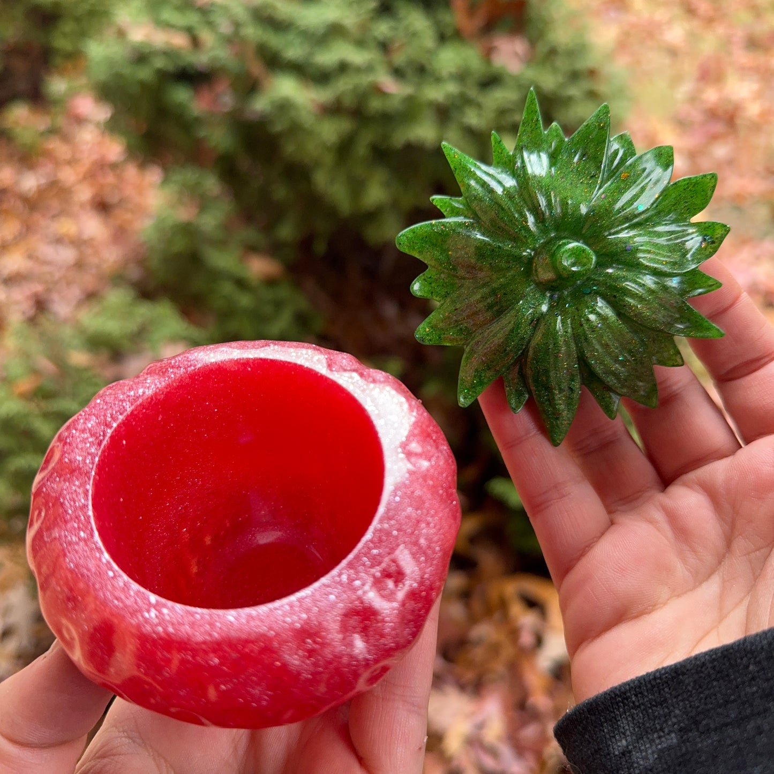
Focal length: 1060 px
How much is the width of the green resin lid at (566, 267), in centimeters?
7 cm
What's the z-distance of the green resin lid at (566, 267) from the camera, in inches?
9 in
